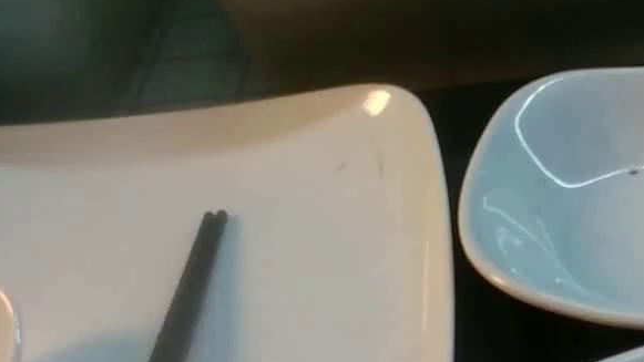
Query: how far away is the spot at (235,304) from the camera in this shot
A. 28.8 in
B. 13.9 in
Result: B
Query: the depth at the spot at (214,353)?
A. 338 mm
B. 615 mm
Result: A
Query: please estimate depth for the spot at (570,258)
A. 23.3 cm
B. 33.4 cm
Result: B
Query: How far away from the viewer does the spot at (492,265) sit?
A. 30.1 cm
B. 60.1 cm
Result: A
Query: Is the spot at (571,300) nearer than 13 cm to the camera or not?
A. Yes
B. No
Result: B
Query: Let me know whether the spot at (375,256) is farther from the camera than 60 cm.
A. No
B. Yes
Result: A
